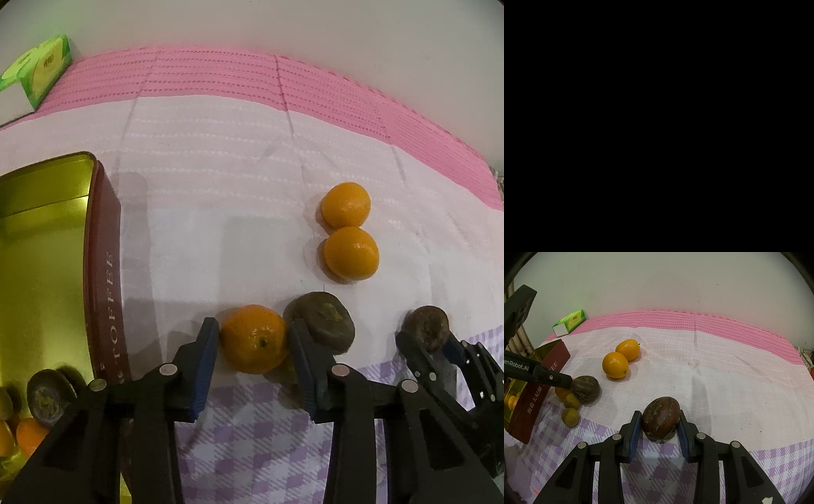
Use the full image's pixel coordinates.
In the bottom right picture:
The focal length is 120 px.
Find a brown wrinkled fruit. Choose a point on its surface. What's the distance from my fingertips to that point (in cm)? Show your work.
Where the fingertips would meet: pixel (659, 416), depth ≈ 12.9 cm
Brown wrinkled fruit: pixel (661, 418), depth ≈ 9.4 cm
Ahead = object depth − fingertip depth = 9.4 − 12.9 = -3.5 cm
Right of the fingertips ≈ 0.2 cm
Down from the fingertips ≈ -0.8 cm
Straight-line distance = √(ahead² + right² + down²) = √((-3.5)² + 0.2² + (-0.8)²) = 3.6 cm
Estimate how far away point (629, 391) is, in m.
0.151
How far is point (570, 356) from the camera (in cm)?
22.5
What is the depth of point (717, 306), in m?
0.297
